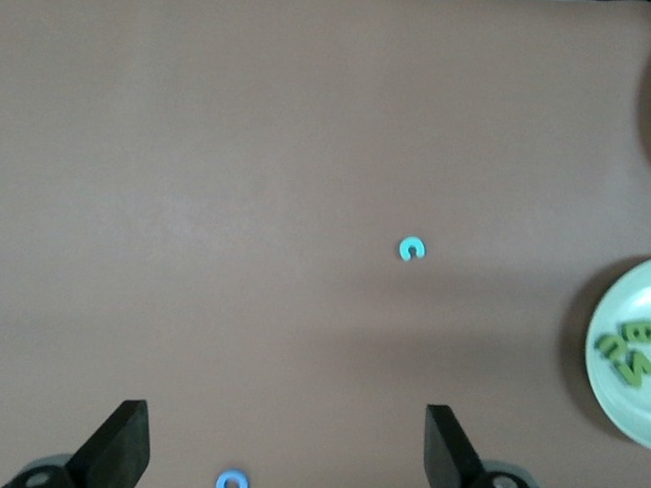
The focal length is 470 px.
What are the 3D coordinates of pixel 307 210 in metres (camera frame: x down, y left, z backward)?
(-0.035, 0.019, -0.493)

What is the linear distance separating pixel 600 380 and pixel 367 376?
0.780 feet

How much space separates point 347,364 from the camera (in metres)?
0.490

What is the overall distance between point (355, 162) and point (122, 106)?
0.832 feet

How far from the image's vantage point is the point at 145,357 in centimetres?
48.9

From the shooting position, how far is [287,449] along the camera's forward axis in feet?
1.602

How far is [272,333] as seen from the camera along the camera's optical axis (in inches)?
19.31

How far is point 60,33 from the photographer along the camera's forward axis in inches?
19.49

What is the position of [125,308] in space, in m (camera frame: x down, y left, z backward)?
(0.069, 0.211, -0.490)

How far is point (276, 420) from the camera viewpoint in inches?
19.25

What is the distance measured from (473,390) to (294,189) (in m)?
0.280

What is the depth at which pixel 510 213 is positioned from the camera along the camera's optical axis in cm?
49.4

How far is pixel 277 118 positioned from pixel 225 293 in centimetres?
19.1

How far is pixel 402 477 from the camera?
0.489 meters

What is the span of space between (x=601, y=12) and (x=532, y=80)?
0.337 feet

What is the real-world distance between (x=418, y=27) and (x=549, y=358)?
0.374 m

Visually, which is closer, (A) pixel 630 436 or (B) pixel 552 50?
(A) pixel 630 436

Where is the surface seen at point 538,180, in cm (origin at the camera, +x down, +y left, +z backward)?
(-6.7, -22.2, -49.4)

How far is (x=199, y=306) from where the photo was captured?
491mm
